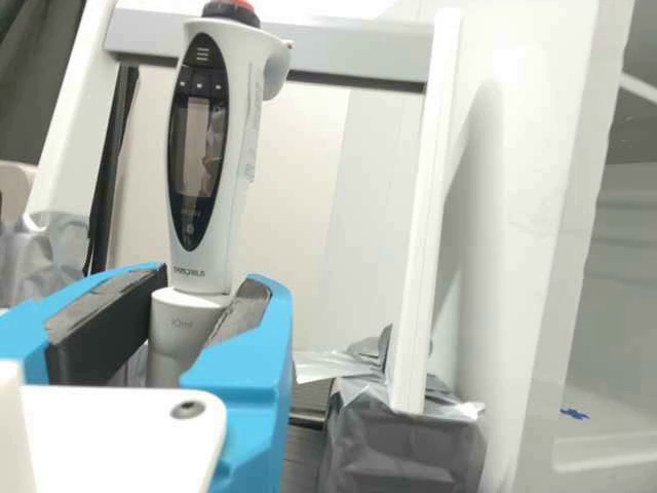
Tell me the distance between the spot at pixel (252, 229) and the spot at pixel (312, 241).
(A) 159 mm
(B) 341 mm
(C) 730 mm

(A) 159 mm

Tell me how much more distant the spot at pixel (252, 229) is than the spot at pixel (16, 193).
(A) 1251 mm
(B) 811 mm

(B) 811 mm

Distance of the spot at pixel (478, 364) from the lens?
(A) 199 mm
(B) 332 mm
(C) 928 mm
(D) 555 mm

(B) 332 mm

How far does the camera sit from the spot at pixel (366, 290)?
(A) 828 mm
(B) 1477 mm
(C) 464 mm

(C) 464 mm

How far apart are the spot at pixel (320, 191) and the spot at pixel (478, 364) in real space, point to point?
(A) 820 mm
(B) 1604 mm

(A) 820 mm

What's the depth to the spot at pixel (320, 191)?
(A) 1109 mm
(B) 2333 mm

(A) 1109 mm

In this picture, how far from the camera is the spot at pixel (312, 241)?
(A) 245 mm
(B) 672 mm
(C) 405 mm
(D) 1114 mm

(D) 1114 mm

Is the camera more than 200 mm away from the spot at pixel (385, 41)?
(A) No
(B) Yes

(B) Yes

